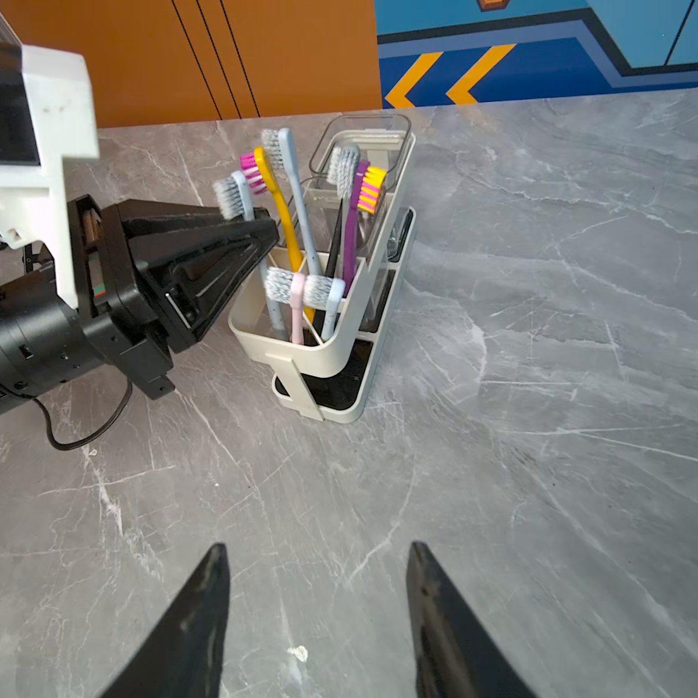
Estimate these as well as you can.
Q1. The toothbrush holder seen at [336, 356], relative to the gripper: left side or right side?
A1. Right

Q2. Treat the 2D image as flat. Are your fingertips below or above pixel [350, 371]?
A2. Below

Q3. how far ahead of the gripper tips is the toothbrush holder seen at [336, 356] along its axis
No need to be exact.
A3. 16 cm

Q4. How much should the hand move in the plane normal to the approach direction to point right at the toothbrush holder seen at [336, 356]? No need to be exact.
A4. 1 cm right; 3 cm down

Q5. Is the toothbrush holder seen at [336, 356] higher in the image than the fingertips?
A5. Yes

